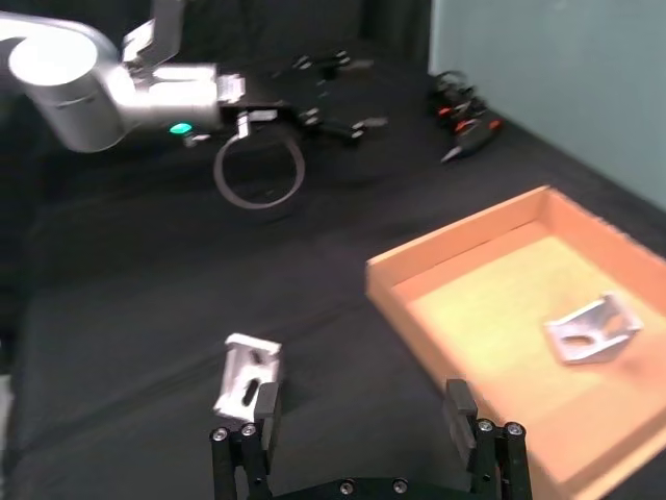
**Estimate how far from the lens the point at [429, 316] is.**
The point at [429, 316] lies at roughly 33.4 cm from the camera.

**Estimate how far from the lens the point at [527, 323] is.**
The point at [527, 323] lies at roughly 32.8 cm from the camera.

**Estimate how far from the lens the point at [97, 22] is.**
The point at [97, 22] lies at roughly 70.4 cm from the camera.

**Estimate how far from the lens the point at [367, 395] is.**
The point at [367, 395] lies at roughly 28.8 cm from the camera.

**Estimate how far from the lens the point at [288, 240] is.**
The point at [288, 240] lies at roughly 40.1 cm from the camera.

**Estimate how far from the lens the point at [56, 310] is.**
The point at [56, 310] lies at roughly 34.5 cm from the camera.

